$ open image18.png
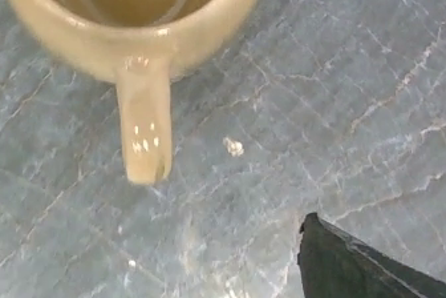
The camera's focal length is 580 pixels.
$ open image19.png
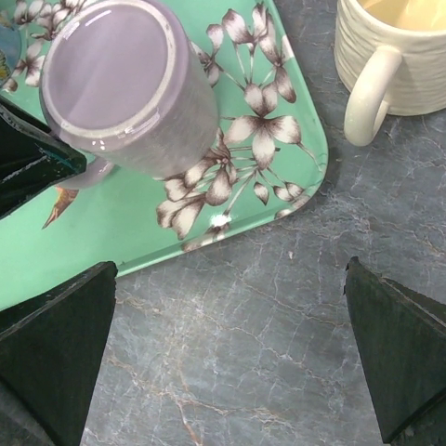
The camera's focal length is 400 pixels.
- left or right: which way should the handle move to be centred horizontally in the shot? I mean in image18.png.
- Right.
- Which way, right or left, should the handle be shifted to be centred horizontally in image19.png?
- Left.
